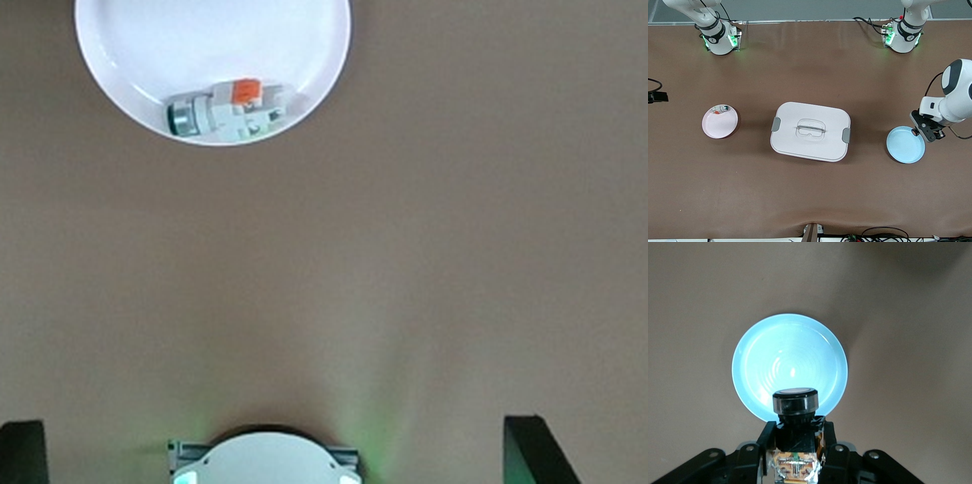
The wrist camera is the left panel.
gripper lateral delta to the green cap near (227,108)	0.055 m to the left.
the pink plate near (206,6) lateral displacement from the gripper axis	0.067 m to the left.
in-hand camera vertical offset from the gripper's centerline to the green cap near (227,108)	0.044 m up.
